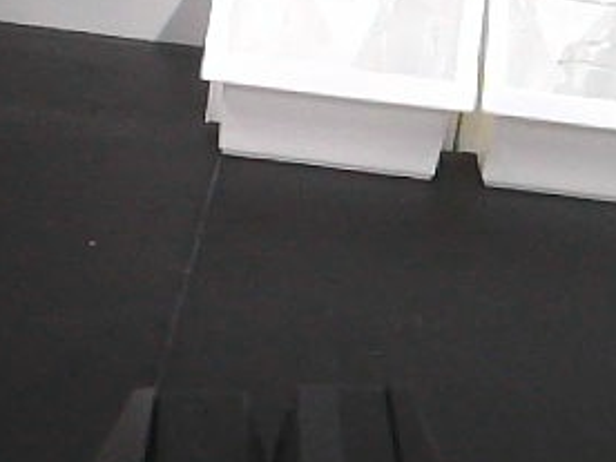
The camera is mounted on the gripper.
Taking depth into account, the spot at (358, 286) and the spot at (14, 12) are 443 mm apart.
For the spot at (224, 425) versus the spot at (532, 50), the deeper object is the spot at (532, 50).
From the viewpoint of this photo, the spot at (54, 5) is 839 mm away.
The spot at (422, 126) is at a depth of 639 mm.
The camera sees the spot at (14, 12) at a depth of 841 mm.
